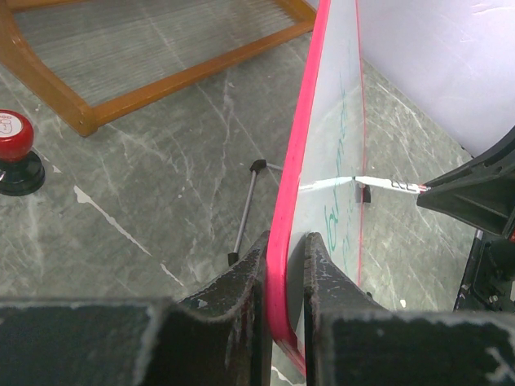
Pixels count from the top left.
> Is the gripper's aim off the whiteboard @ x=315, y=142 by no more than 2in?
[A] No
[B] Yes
[B]
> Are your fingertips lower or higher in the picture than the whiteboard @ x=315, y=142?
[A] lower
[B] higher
[A]
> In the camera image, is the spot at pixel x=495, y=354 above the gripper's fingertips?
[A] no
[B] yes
[A]
